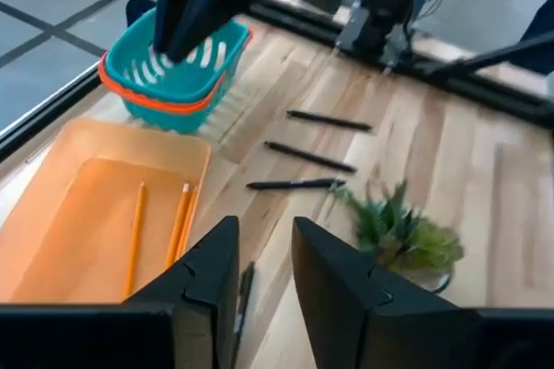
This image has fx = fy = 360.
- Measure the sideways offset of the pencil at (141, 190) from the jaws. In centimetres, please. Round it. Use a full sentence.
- The lateral offset of the pencil at (141, 190) from the gripper fingertips is 14cm to the left.
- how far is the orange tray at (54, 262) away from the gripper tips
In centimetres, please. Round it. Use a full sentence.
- Measured at the fingertips, my distance to the orange tray is 38cm.
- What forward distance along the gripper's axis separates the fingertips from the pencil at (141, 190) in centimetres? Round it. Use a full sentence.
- To be level with the pencil at (141, 190), the gripper must still advance 34cm.
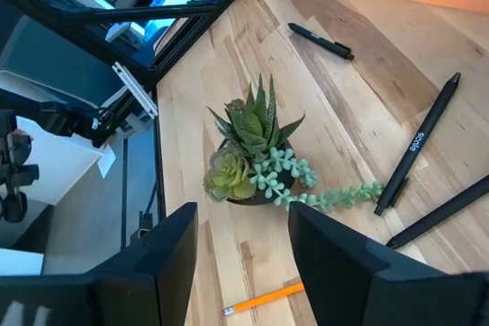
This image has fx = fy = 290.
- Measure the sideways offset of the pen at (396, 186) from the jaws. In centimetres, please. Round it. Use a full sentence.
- The lateral offset of the pen at (396, 186) from the gripper fingertips is 15cm to the right.
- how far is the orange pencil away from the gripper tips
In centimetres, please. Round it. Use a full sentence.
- Measured at the fingertips, my distance to the orange pencil is 24cm.
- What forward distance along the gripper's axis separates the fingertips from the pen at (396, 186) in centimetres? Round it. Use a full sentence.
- To be level with the pen at (396, 186), the gripper must still advance 14cm.
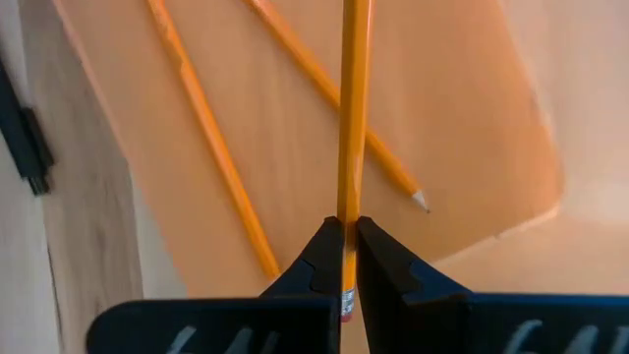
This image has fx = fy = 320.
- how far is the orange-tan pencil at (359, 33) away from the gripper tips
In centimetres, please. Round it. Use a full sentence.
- Measured at the fingertips, my distance to the orange-tan pencil at (359, 33) is 6cm.
